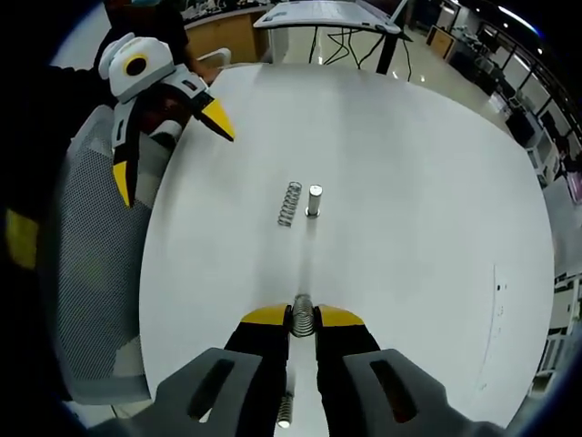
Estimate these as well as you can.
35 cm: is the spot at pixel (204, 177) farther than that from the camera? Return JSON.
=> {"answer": false}
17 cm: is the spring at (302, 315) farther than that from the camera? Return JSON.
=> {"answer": false}
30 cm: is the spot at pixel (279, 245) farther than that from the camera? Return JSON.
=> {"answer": false}
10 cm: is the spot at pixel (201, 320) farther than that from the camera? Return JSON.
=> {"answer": true}
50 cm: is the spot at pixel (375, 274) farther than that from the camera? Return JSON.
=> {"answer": false}
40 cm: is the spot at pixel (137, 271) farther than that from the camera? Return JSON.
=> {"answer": false}
